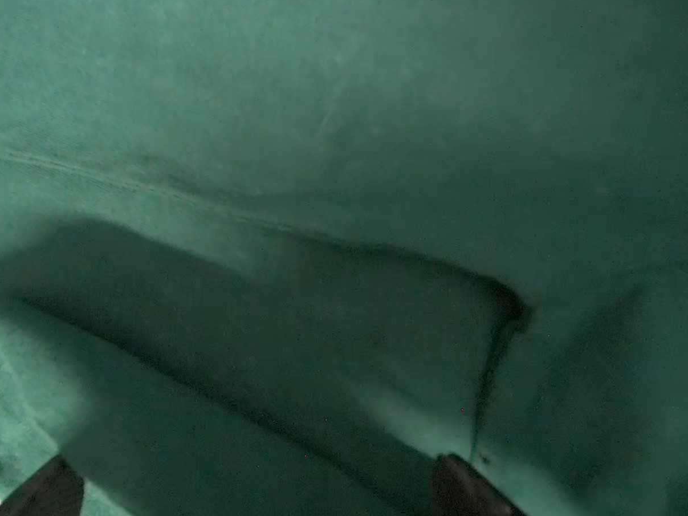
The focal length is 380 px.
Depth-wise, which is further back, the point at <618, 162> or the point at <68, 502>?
The point at <618, 162>
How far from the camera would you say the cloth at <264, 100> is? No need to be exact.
Approximately 11 centimeters
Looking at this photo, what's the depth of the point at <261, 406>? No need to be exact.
Approximately 12 centimeters
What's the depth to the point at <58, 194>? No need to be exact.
Approximately 11 centimeters
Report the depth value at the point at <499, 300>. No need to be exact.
Approximately 12 centimeters
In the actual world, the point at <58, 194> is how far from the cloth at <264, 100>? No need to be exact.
Approximately 7 centimeters
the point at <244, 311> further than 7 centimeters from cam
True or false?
True
